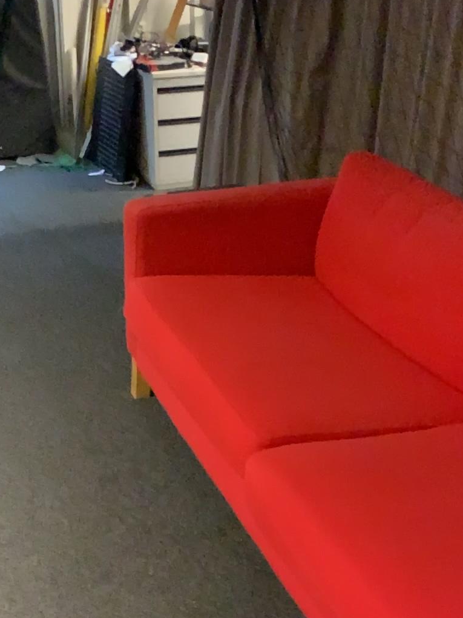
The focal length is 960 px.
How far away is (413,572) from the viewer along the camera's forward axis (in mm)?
1612

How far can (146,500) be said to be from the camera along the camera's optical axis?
250 cm

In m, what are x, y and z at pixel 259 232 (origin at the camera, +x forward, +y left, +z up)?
(2.89, -0.08, 0.23)

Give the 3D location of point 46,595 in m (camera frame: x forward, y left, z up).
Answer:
(2.15, 0.42, -0.65)

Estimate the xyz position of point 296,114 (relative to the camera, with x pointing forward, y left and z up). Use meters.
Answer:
(3.66, -0.25, 0.74)

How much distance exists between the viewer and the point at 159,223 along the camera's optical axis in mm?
2738

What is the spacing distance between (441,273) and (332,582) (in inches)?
39.3

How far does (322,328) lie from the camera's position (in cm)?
256

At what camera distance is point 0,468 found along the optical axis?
262 cm

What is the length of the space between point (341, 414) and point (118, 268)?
6.14ft

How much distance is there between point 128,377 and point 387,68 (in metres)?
1.38

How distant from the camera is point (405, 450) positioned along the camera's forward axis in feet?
6.59

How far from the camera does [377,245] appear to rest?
2.63 metres

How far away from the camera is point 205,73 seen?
420 centimetres

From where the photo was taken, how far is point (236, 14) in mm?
3960
